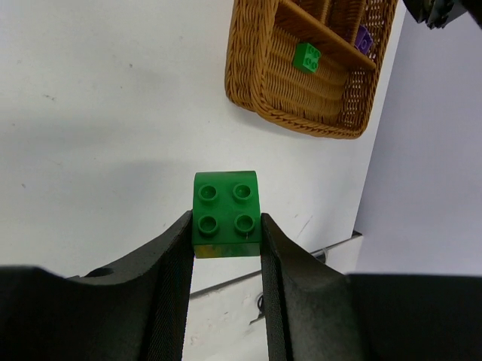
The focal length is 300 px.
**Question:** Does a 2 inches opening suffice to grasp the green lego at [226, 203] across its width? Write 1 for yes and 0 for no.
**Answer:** 1

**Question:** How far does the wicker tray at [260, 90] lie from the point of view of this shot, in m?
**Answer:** 0.318 meters

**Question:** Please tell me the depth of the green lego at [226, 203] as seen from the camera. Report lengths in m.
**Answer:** 0.142 meters

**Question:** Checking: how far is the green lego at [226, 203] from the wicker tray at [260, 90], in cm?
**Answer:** 21.0 centimeters

